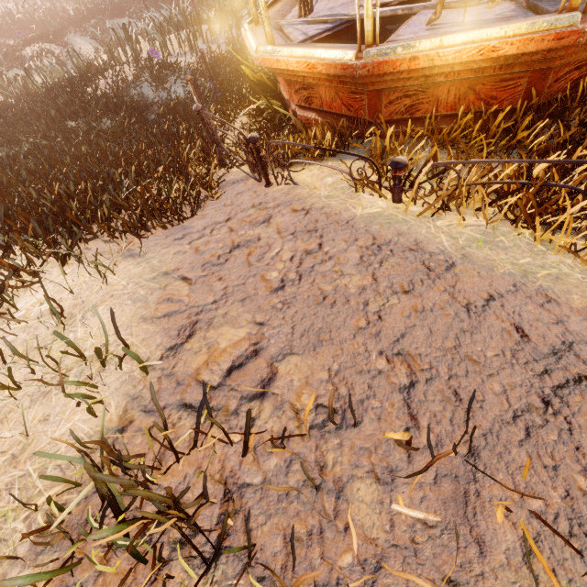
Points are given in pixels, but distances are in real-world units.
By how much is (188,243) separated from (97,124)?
6.50 metres

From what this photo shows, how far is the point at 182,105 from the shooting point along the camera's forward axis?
830cm

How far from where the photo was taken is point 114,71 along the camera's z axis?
29.8ft

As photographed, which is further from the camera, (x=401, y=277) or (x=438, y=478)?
(x=401, y=277)

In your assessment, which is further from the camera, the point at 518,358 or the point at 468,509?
the point at 518,358

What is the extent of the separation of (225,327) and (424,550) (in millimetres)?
1612

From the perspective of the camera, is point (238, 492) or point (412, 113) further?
point (412, 113)

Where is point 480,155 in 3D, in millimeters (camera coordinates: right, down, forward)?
(2135, -1579, 3357)

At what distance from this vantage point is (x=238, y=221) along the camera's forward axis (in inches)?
136

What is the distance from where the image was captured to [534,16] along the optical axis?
10.7 feet

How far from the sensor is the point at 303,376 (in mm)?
1756

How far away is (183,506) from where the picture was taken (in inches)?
49.8

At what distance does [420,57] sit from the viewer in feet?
10.4

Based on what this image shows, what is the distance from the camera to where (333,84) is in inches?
165

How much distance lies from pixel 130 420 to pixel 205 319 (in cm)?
81

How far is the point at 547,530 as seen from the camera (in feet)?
3.78

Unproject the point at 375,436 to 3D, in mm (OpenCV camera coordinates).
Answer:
(412, 715, 1472)

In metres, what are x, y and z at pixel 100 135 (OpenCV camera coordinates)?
(-4.77, -3.91, 7.25)

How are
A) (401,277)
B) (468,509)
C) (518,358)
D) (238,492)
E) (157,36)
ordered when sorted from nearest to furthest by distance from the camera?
(468,509) < (238,492) < (518,358) < (401,277) < (157,36)

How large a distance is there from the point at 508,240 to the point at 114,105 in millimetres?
9850

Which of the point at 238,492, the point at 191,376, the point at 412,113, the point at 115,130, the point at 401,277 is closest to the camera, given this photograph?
the point at 238,492

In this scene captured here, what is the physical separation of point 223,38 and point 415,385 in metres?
15.1

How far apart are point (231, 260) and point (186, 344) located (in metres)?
0.98
